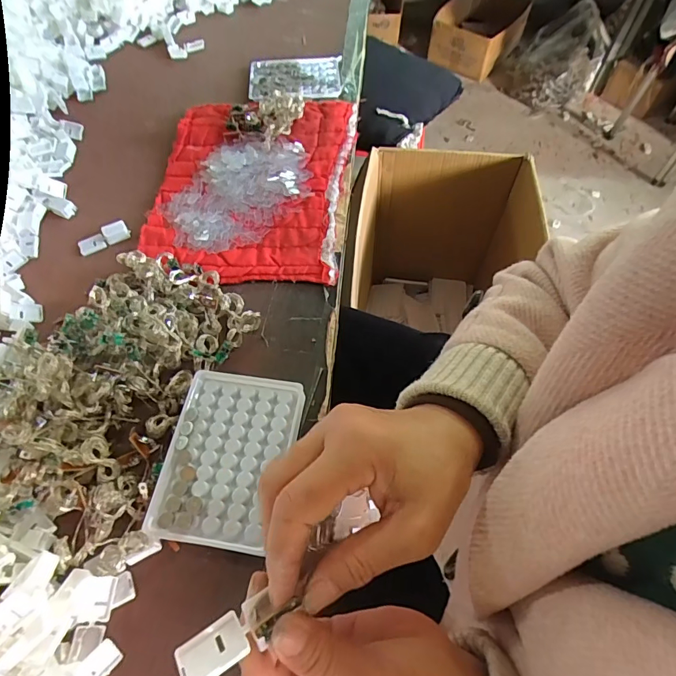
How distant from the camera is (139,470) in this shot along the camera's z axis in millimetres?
352

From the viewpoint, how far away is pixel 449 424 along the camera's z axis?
23.7 cm

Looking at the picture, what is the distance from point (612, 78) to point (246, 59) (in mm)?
1718

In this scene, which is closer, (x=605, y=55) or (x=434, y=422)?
(x=434, y=422)

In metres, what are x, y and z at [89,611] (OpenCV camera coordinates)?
(-0.172, 0.189, 0.296)

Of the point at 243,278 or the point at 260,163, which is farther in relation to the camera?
the point at 260,163

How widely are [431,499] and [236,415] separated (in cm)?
19.8

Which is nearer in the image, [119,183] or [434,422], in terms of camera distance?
[434,422]

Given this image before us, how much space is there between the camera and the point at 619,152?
1640mm

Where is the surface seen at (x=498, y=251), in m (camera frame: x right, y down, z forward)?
(0.415, -0.224, 1.112)

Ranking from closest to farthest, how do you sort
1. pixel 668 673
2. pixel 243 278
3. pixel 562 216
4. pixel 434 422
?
pixel 668 673 → pixel 434 422 → pixel 243 278 → pixel 562 216

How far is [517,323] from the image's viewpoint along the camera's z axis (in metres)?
0.296

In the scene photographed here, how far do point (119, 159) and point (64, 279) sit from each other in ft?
0.666

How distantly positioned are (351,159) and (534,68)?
170.9 centimetres

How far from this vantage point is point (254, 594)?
7.68 inches

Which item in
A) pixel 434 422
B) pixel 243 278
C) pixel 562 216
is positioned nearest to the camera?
pixel 434 422

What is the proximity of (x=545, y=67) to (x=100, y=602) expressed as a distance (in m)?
2.199

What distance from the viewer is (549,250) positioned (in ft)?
1.104

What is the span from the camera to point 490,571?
0.730 ft

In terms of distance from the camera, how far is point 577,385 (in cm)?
22.0

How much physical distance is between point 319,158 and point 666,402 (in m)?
0.472

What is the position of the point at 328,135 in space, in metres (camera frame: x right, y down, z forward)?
(-0.012, -0.263, 0.559)

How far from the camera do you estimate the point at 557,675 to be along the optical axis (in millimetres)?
199
